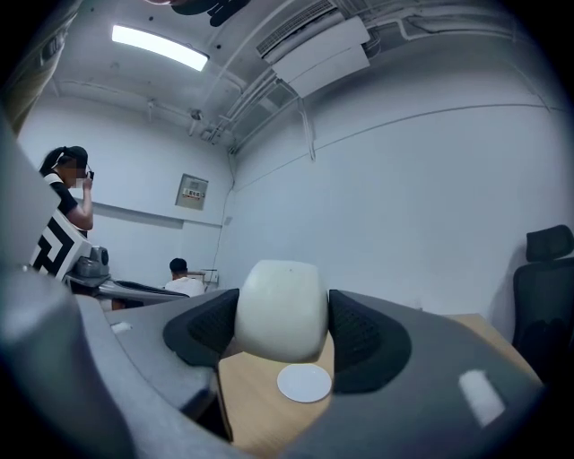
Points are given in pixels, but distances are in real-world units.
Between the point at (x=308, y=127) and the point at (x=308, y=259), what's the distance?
128.0 cm

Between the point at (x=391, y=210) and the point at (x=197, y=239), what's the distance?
229.4 cm

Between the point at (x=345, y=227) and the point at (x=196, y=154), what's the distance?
236.9 cm

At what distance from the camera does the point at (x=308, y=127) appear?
120.0 cm

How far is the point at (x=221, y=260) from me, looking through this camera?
208.7 cm

